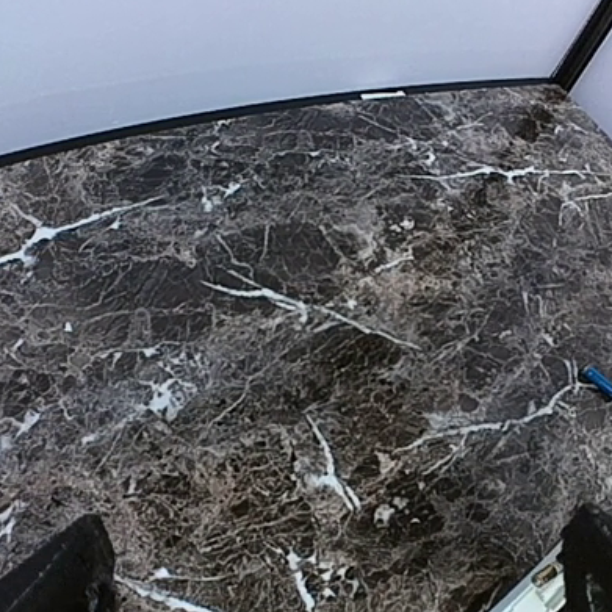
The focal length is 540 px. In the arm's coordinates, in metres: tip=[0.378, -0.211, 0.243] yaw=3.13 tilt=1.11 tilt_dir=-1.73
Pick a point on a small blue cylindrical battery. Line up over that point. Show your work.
Small blue cylindrical battery: pixel (589, 374)
Going straight down, the gripper lands at: (225, 598)
Gap right in the image ~ 0.295 m
Gap up in the image ~ 0.175 m
Image right, in the arm's axes = (cos(yaw), sin(yaw)) = (cos(3.13), sin(3.13)) = (-1.000, 0.012)
Image up, in the arm's axes = (-sin(yaw), cos(yaw)) = (-0.012, -1.000)
Move = gap right * image right + gap up * image up = 0.295 * (-1.000, 0.012) + 0.175 * (-0.012, -1.000) = (-0.297, -0.171) m
Goal = tip + move = (0.378, -0.211) + (-0.297, -0.171) = (0.081, -0.382) m
Distance to move = sqrt((-0.297)**2 + (-0.171)**2) = 0.343 m
Lined up to begin with (within 0.02 m)? 0.343 >= 0.02, so no
